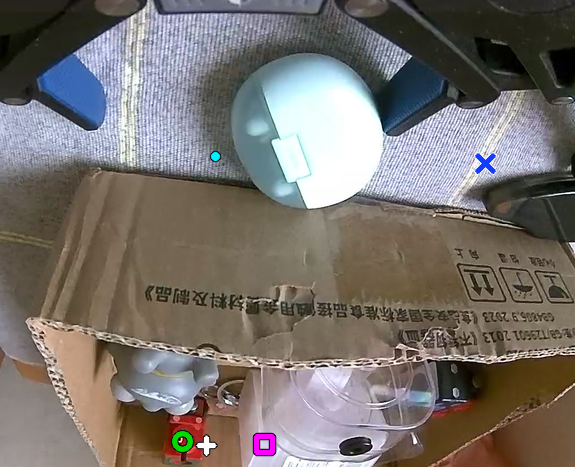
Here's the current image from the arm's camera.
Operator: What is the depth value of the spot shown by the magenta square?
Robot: 215 millimeters.
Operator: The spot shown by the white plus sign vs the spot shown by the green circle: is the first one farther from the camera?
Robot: Yes.
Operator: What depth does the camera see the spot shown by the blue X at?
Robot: 175 millimeters.
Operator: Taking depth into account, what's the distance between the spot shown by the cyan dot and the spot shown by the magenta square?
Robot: 156 millimeters.
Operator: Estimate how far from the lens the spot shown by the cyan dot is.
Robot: 166 millimeters.
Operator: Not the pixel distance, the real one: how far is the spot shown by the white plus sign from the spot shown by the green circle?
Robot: 55 millimeters.
